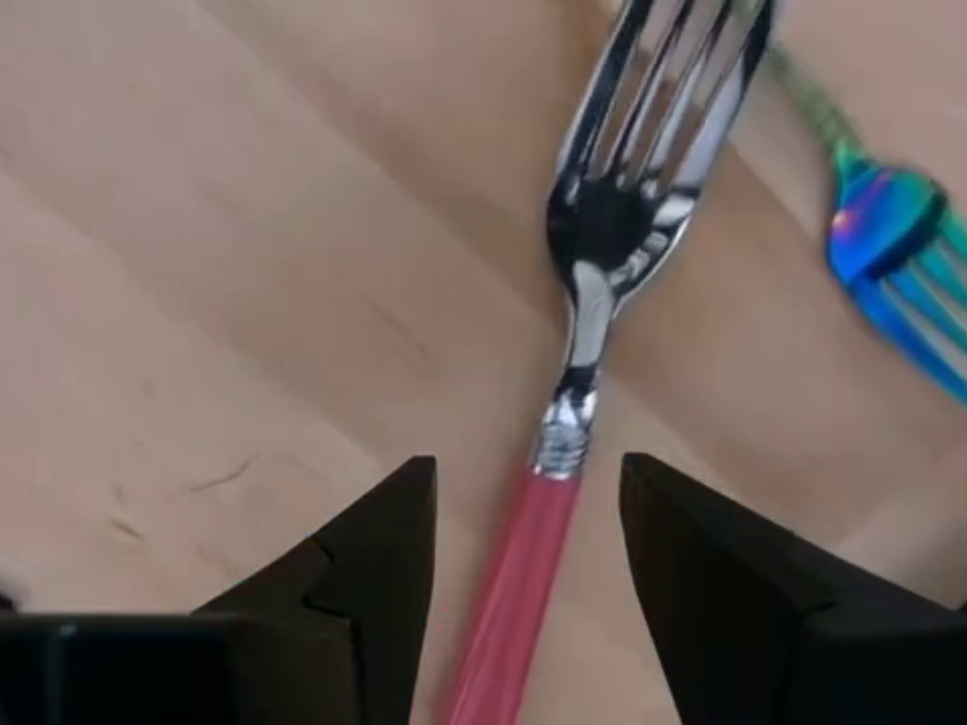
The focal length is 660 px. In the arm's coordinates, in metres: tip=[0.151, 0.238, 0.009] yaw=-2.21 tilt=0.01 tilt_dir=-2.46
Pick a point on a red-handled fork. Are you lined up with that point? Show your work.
Red-handled fork: at (579, 303)
Where the gripper would land: (529, 427)
Offset right in the picture ≈ 0.009 m
Offset up in the picture ≈ 0.025 m
Picture right, in the arm's axes = (cos(yaw), sin(yaw)) = (cos(-2.21), sin(-2.21)) = (-0.597, -0.803)
Picture up, in the arm's axes = (-sin(yaw), cos(yaw)) = (0.803, -0.597)
Move = offset right × picture right + offset up × picture up = 0.009 × (-0.597, -0.803) + 0.025 × (0.803, -0.597) = (0.015, -0.022) m
Goal = tip + move = (0.151, 0.238) + (0.015, -0.022) = (0.166, 0.216) m
Length of the move = √(0.015² + (-0.022)²) = 0.027 m
Lined up (within 0.02 m)? 0.027 ≥ 0.02, so no
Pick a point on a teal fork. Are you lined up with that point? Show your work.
Teal fork: at (913, 250)
Where the gripper would land: (529, 427)
Offset right in the picture ≈ 0.068 m
Offset up in the picture ≈ 0.034 m
Picture right, in the arm's axes = (cos(yaw), sin(yaw)) = (cos(-2.21), sin(-2.21)) = (-0.597, -0.803)
Picture up, in the arm's axes = (-sin(yaw), cos(yaw)) = (0.803, -0.597)
Move = offset right × picture right + offset up × picture up = 0.068 × (-0.597, -0.803) + 0.034 × (0.803, -0.597) = (-0.013, -0.075) m
Goal = tip + move = (0.151, 0.238) + (-0.013, -0.075) = (0.138, 0.163) m
Length of the move = √((-0.013)² + (-0.075)²) = 0.076 m
Lined up (within 0.02 m)? 0.076 ≥ 0.02, so no
